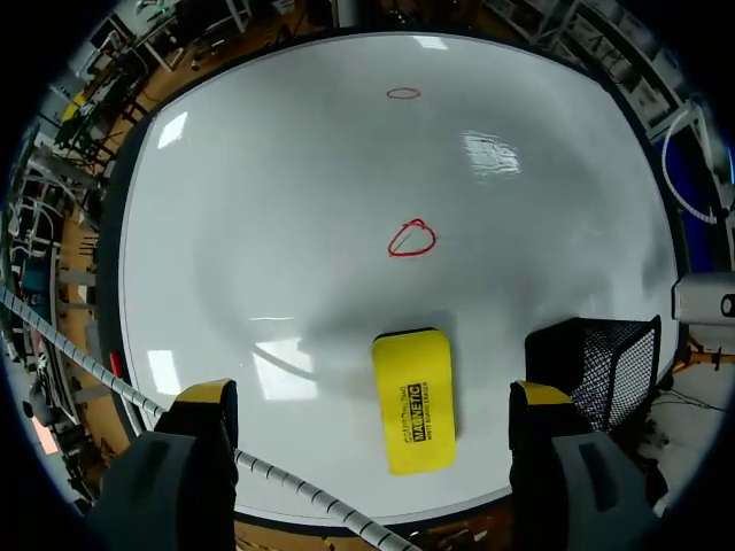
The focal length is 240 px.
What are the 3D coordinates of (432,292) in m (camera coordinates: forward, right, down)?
(0.172, 0.043, 0.008)

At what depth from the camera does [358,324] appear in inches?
6.74

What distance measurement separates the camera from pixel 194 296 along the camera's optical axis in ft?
0.576

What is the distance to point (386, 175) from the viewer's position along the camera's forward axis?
180 mm

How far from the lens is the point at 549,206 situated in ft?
0.576

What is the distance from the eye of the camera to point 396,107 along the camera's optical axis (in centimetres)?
18.6

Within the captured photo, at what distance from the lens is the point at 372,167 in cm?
18.1

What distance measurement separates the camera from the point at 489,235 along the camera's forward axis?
0.174 meters

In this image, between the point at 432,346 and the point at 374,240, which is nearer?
the point at 432,346

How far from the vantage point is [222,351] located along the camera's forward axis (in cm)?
17.1

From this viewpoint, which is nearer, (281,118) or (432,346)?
(432,346)

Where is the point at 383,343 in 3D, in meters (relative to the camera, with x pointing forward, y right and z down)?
(0.147, 0.006, 0.039)

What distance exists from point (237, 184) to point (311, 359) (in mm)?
167

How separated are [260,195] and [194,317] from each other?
0.408 feet

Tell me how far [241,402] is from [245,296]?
3.65 inches

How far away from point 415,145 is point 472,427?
0.795 feet

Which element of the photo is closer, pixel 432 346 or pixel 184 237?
pixel 432 346

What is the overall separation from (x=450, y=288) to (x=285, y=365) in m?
0.138

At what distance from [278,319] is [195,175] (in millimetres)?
182

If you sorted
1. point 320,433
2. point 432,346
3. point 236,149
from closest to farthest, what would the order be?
1. point 432,346
2. point 320,433
3. point 236,149

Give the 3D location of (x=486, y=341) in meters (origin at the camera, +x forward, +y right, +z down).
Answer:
(0.168, 0.087, 0.047)

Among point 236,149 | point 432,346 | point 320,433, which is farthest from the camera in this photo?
point 236,149

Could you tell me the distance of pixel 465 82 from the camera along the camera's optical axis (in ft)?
0.619
